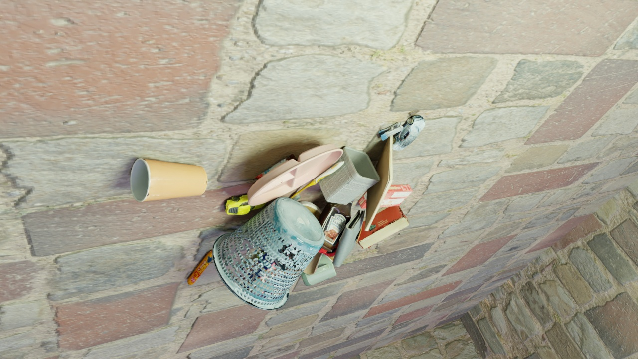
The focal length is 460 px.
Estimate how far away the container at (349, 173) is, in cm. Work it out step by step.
Opposite edges: (324, 197), (370, 158)
Actual span ≈ 14.2 cm
Span in pixels = sqrt((370 - 324)^2 + (197 - 158)^2) = 60 px
Depth = focal length * actual span / span in pixels = 460 * 14.2 / 60 = 108.9 cm
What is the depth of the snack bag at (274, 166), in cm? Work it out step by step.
Opposite edges: (254, 178), (295, 156)
Actual span ≈ 10.3 cm
Span in pixels = sqrt((295 - 254)^2 + (178 - 156)^2) = 47 px
Depth = focal length * actual span / span in pixels = 460 * 10.3 / 47 = 100.8 cm
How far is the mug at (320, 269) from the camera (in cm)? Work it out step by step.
Opposite edges: (301, 275), (332, 262)
Actual span ≈ 10.9 cm
Span in pixels = sqrt((332 - 301)^2 + (275 - 262)^2) = 34 px
Depth = focal length * actual span / span in pixels = 460 * 10.9 / 34 = 147.5 cm
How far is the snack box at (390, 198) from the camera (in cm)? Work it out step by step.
Opposite edges: (358, 201), (412, 192)
Actual span ≈ 15.7 cm
Span in pixels = sqrt((412 - 358)^2 + (201 - 192)^2) = 55 px
Depth = focal length * actual span / span in pixels = 460 * 15.7 / 55 = 131.3 cm
